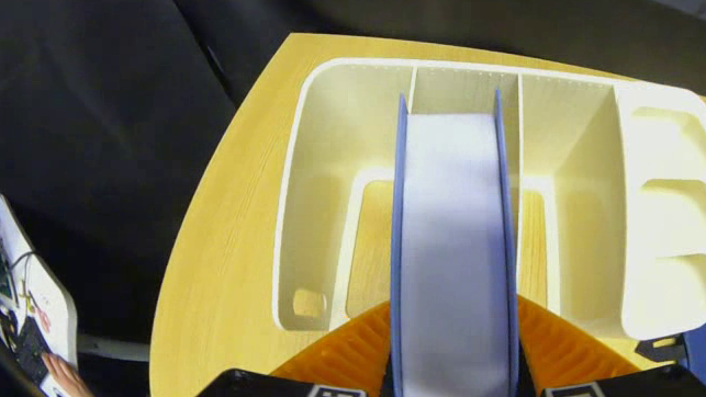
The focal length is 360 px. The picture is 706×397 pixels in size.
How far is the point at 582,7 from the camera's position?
12.19 inches

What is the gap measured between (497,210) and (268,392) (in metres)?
0.107

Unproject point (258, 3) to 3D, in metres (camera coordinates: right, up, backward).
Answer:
(-0.198, 0.378, -0.523)

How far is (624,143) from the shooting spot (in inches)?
7.79

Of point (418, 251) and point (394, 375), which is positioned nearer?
point (394, 375)

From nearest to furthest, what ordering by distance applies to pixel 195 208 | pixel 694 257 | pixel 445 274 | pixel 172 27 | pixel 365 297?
pixel 445 274 → pixel 694 257 → pixel 365 297 → pixel 195 208 → pixel 172 27

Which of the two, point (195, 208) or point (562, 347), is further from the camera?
point (195, 208)

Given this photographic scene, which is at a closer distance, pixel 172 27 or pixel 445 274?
pixel 445 274

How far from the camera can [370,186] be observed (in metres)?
0.386

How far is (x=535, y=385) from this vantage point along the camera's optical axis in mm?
75

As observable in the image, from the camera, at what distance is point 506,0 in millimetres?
353

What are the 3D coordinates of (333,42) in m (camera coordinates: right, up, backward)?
(-0.047, 0.289, -0.527)

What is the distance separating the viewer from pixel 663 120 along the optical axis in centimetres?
19.1

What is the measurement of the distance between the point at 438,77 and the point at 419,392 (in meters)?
0.232

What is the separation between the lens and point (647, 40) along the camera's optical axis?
0.993 feet

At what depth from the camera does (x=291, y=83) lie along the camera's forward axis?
1.640ft

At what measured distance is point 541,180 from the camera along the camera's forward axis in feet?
1.180

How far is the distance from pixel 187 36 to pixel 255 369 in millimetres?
652

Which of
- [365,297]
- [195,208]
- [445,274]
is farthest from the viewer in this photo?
[195,208]

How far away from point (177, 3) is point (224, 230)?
495 mm

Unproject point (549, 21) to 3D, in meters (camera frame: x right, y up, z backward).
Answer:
(0.253, 0.273, -0.357)

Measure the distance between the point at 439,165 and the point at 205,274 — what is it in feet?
1.200

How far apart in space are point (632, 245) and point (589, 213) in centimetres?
7.9
